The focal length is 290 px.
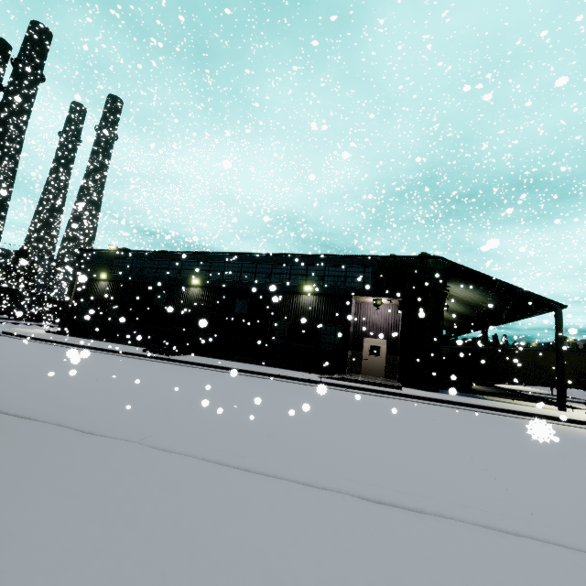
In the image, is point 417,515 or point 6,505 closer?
point 6,505

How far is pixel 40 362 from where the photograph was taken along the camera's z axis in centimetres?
1191

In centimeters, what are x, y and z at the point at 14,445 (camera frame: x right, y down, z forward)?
(-347, 190, 364)

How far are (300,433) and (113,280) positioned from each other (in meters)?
24.7

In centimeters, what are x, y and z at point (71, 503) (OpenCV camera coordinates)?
(-199, 190, 264)

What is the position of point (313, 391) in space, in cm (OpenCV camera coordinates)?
(91, 436, 1298)

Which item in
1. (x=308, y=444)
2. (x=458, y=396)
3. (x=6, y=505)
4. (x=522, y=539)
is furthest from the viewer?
(x=458, y=396)

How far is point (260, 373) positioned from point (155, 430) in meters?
10.4

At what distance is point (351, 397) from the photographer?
41.0 ft

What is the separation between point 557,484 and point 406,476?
9.81 feet

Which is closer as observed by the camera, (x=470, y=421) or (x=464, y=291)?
(x=470, y=421)

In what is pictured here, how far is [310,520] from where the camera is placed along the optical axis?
283 cm

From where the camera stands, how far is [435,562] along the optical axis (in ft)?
8.04

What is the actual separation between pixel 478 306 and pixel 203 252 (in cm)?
2147

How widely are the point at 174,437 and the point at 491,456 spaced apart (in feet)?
22.3

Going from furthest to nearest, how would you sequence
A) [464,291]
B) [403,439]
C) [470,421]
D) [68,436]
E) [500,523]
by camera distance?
1. [464,291]
2. [470,421]
3. [403,439]
4. [68,436]
5. [500,523]

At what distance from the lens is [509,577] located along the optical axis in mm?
2396

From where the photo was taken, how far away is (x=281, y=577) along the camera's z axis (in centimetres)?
209

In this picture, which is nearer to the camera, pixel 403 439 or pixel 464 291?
pixel 403 439

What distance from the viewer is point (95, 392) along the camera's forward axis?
802 cm

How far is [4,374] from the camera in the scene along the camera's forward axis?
8.77 meters

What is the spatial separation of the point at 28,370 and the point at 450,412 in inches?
613

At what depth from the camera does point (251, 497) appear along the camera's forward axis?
10.2 ft
